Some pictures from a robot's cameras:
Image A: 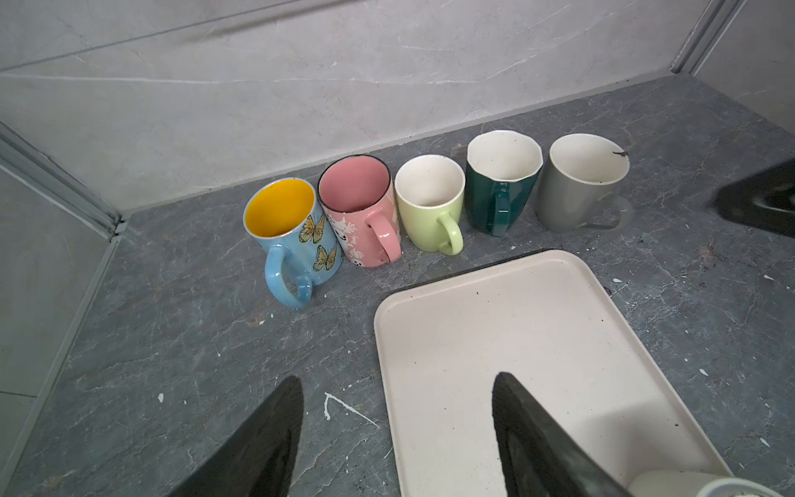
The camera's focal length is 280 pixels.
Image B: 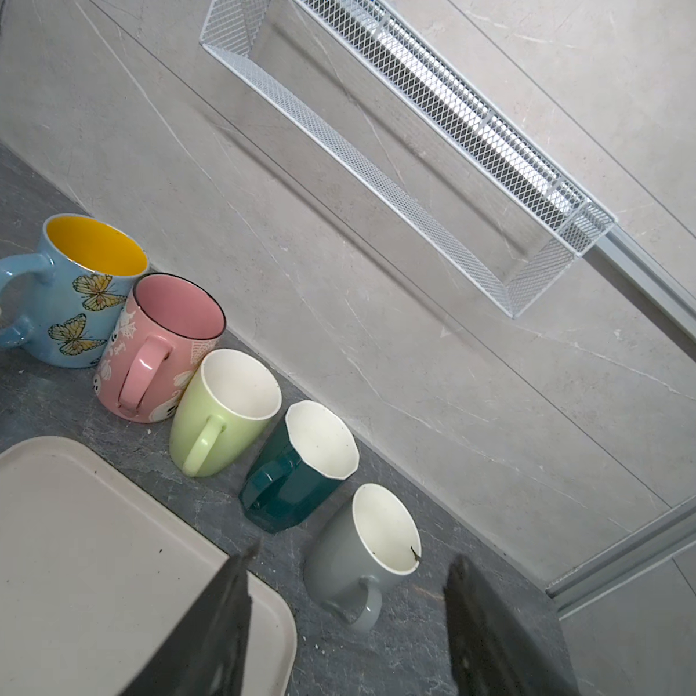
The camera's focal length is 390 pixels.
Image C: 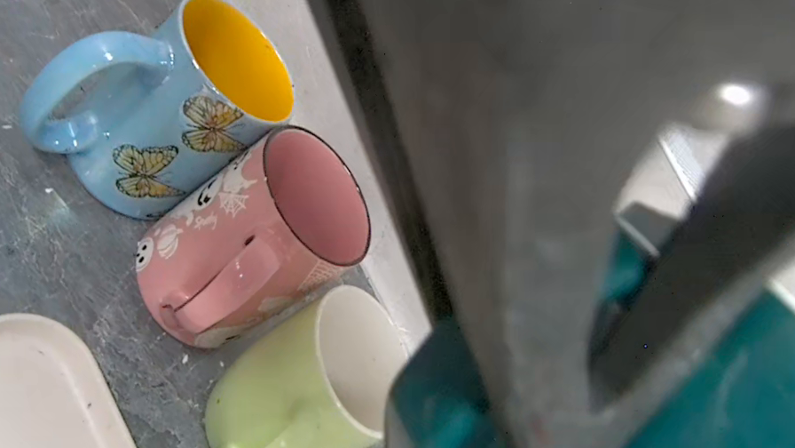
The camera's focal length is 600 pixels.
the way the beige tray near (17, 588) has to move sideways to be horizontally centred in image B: right.
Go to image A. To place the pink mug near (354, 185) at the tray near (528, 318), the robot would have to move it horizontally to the right in the image.
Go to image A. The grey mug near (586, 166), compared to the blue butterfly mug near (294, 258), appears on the right side in the image.
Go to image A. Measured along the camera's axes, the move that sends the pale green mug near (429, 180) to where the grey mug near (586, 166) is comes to 19 centimetres right, 1 centimetre up and 3 centimetres back.
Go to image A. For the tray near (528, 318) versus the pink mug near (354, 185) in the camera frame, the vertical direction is down.
